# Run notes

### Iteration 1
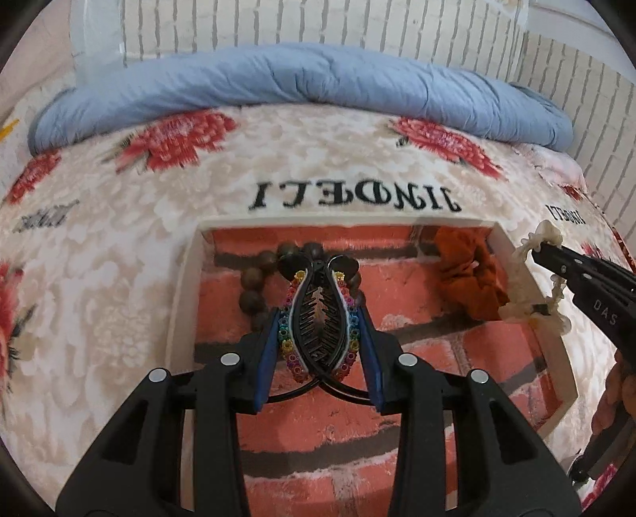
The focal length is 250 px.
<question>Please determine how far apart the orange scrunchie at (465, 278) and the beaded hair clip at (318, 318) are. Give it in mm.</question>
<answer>The orange scrunchie at (465, 278) and the beaded hair clip at (318, 318) sit about 132 mm from each other.</answer>

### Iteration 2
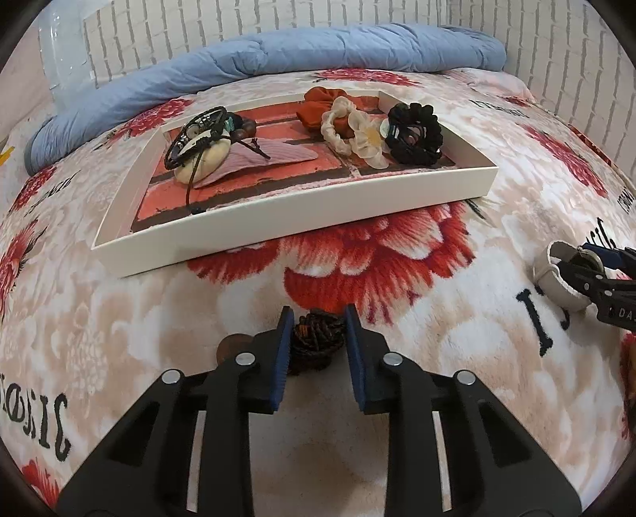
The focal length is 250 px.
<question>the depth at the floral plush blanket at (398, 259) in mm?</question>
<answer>Looking through the camera, the floral plush blanket at (398, 259) is about 149 mm away.</answer>
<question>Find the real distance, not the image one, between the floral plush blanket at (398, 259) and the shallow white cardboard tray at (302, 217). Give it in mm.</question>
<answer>The vector from the floral plush blanket at (398, 259) to the shallow white cardboard tray at (302, 217) has a length of 65 mm.</answer>
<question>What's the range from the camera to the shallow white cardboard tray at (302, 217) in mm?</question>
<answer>Measured from the camera, the shallow white cardboard tray at (302, 217) is 149 mm away.</answer>

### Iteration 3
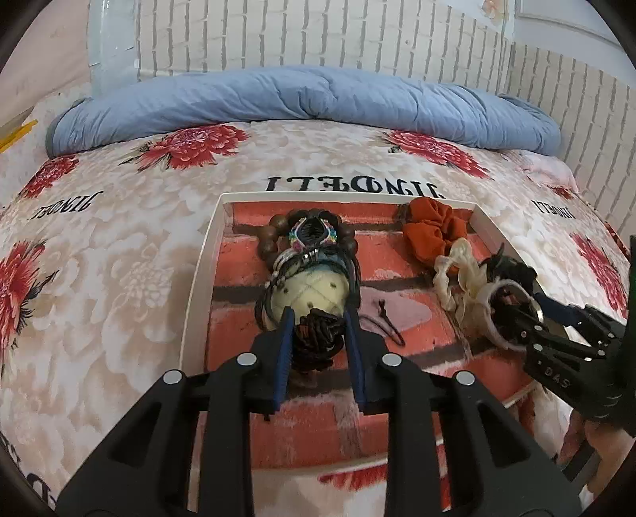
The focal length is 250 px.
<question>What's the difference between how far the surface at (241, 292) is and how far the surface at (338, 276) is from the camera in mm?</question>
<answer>Seen from the camera, the surface at (241, 292) lies further off than the surface at (338, 276) by about 42 mm.</answer>
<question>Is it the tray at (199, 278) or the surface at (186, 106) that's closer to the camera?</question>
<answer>Looking at the tray at (199, 278) and the surface at (186, 106), the camera sits closer to the tray at (199, 278).</answer>
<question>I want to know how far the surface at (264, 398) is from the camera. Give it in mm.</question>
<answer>The surface at (264, 398) is at a depth of 63 mm.</answer>
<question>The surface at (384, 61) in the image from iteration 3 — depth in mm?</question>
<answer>In camera coordinates, the surface at (384, 61) in the image from iteration 3 has a depth of 792 mm.</answer>
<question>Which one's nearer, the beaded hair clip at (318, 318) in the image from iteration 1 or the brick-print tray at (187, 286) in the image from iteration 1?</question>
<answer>Between the beaded hair clip at (318, 318) in the image from iteration 1 and the brick-print tray at (187, 286) in the image from iteration 1, the one that comes first in depth is the beaded hair clip.</answer>
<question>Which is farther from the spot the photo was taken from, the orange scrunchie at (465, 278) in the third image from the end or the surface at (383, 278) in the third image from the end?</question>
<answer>Comparing how far the orange scrunchie at (465, 278) in the third image from the end and the surface at (383, 278) in the third image from the end are from the camera, the farther is the surface at (383, 278) in the third image from the end.</answer>
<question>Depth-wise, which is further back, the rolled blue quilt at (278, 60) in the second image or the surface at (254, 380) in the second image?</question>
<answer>Of the rolled blue quilt at (278, 60) in the second image and the surface at (254, 380) in the second image, the camera is farther from the rolled blue quilt at (278, 60) in the second image.</answer>
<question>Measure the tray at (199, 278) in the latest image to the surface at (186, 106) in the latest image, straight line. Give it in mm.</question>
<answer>The vector from the tray at (199, 278) in the latest image to the surface at (186, 106) in the latest image has a length of 569 mm.</answer>
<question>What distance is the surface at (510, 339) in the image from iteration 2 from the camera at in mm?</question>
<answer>The surface at (510, 339) in the image from iteration 2 lies at roughly 106 mm from the camera.</answer>
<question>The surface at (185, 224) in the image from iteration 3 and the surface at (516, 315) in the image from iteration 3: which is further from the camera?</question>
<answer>Between the surface at (516, 315) in the image from iteration 3 and the surface at (185, 224) in the image from iteration 3, the one that lies farther from the camera is the surface at (185, 224) in the image from iteration 3.</answer>
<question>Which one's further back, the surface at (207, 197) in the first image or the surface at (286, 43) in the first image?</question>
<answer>Of the surface at (207, 197) in the first image and the surface at (286, 43) in the first image, the more remote from the camera is the surface at (286, 43) in the first image.</answer>
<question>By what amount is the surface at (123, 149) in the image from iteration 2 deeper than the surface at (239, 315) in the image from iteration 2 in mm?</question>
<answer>Behind the surface at (239, 315) in the image from iteration 2, at a greater camera distance, sits the surface at (123, 149) in the image from iteration 2, by 189 mm.</answer>
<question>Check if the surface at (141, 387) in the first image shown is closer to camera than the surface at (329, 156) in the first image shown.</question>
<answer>yes</answer>
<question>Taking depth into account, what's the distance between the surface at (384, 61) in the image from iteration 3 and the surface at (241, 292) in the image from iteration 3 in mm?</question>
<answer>The distance from the surface at (384, 61) in the image from iteration 3 to the surface at (241, 292) in the image from iteration 3 is 1107 mm.</answer>
